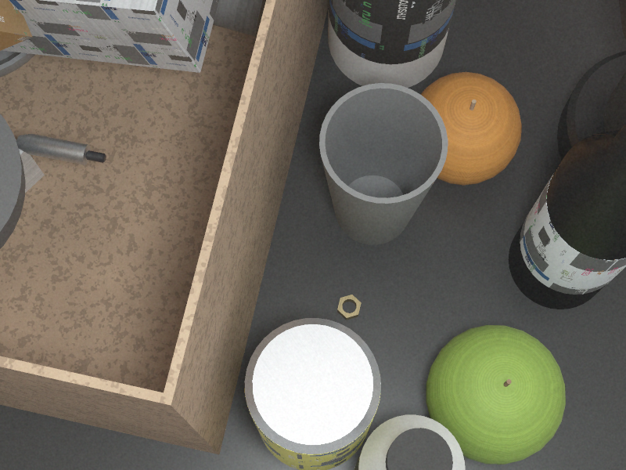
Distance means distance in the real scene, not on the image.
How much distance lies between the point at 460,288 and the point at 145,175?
20.6cm

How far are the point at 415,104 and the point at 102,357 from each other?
239 mm

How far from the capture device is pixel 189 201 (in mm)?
674

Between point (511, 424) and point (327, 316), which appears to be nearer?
point (511, 424)

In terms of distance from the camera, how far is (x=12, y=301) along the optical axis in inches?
25.84

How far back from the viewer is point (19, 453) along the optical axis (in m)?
0.634

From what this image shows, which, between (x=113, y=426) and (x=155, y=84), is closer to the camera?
(x=113, y=426)

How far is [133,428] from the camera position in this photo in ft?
1.930

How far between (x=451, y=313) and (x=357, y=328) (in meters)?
0.058

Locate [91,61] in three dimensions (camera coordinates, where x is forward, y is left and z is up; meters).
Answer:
(0.701, 0.143, 0.111)

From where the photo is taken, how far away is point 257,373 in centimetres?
52.4

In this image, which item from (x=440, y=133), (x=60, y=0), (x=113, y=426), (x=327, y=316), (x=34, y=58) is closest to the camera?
(x=60, y=0)

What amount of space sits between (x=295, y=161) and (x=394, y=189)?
65mm

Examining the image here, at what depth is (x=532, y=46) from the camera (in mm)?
706

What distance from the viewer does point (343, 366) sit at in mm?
525

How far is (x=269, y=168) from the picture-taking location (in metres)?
0.580

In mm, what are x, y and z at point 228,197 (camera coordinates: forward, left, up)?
(457, 35, 16)
